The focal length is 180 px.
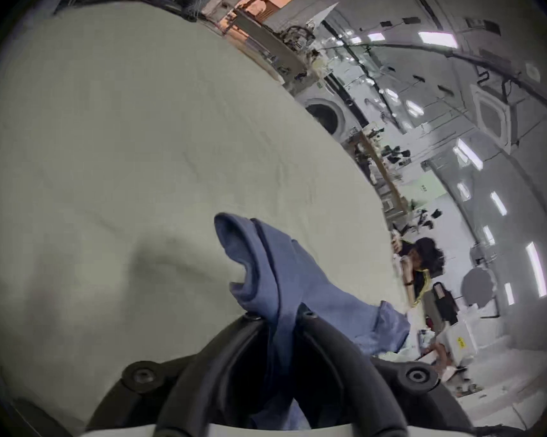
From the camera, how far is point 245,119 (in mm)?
338

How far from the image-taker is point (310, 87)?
1.17 m

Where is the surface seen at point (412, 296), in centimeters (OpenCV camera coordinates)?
(85.7, 48.1, 83.6)

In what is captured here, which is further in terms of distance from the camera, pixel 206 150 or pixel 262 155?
pixel 262 155

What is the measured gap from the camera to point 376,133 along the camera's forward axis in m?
5.64

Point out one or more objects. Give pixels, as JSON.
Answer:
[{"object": "cloth", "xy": [270, 269]}]

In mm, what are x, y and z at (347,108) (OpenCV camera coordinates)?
(609, -925, 1248)

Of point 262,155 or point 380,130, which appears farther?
point 380,130

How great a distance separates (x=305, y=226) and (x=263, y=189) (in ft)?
0.35

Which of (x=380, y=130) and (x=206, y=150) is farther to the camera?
(x=380, y=130)

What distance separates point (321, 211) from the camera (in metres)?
0.41

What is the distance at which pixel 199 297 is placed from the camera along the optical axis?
0.497 feet

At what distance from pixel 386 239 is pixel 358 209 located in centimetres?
40.1

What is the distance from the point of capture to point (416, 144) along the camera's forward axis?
4947mm

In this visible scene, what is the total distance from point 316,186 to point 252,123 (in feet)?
0.72

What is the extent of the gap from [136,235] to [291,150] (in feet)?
1.31

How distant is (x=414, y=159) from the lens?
5312mm

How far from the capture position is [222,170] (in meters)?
0.24
